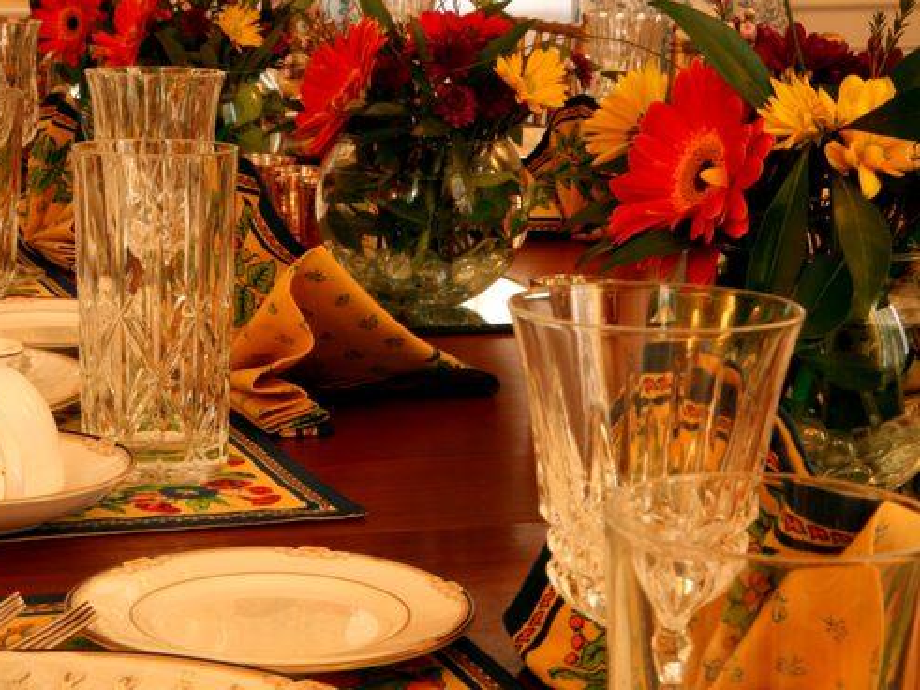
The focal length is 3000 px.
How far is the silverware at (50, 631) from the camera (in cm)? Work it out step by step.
Opposite edges: (17, 651), (88, 603)
Actual size ~ 3.3 cm
Apparent size = sqrt((88 - 17)**2 + (651 - 603)**2) = 86 px
Distance from the camera = focal length * actual size / apparent size = 3000 * 3.3 / 86 = 115.1 cm
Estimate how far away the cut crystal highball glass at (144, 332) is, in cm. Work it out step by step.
Opposite edges: (153, 140), (153, 479)
Actual size ~ 16.2 cm
Apparent size = 479 - 140 = 339 px
Distance from the camera = focal length * actual size / apparent size = 3000 * 16.2 / 339 = 143.4 cm
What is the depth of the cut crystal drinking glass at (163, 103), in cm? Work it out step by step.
Opposite edges: (89, 102), (219, 104)
Actual size ~ 6.9 cm
Apparent size = sqrt((219 - 89)**2 + (104 - 102)**2) = 130 px
Distance from the camera = focal length * actual size / apparent size = 3000 * 6.9 / 130 = 159.2 cm
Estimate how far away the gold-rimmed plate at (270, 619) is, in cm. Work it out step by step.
Opposite edges: (68, 601), (471, 601)
Actual size ~ 16.0 cm
Apparent size = 471 - 68 = 403 px
Distance from the camera = focal length * actual size / apparent size = 3000 * 16.0 / 403 = 119.1 cm
